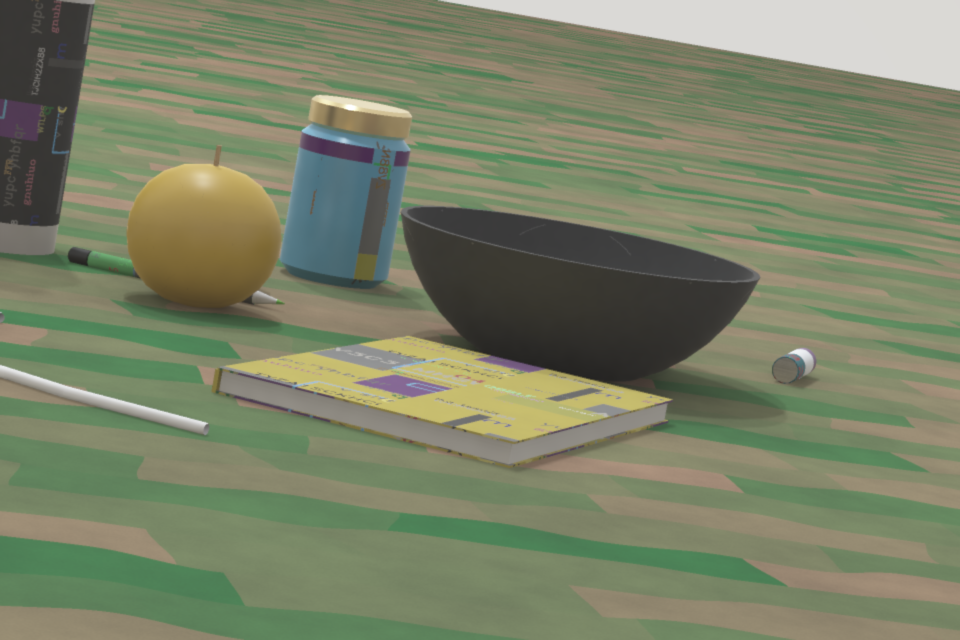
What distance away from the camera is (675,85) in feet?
14.433

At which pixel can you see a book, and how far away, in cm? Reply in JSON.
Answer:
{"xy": [445, 399], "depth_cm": 127.2}

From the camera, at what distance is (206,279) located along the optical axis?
1.442 metres

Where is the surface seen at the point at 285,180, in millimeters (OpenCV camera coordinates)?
(-136, -98, 2128)

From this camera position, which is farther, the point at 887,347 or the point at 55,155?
the point at 887,347

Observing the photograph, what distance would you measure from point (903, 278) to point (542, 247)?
705mm

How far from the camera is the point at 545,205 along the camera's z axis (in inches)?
90.03

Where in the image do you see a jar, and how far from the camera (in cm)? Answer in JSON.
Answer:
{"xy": [347, 193], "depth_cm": 162.4}

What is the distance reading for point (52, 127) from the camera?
60.55 inches

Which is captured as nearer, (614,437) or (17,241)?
(614,437)

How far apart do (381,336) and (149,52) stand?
169.7 cm

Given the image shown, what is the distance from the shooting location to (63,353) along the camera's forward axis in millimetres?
1279

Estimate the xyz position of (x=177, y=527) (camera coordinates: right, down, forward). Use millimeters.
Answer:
(-99, 68, 994)

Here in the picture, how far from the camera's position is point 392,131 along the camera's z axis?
5.345 feet

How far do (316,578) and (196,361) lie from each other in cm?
37.3

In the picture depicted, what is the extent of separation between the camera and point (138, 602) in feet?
2.914

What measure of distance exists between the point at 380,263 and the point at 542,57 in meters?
2.892

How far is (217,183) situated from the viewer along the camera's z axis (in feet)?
4.746

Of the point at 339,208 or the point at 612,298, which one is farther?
the point at 339,208
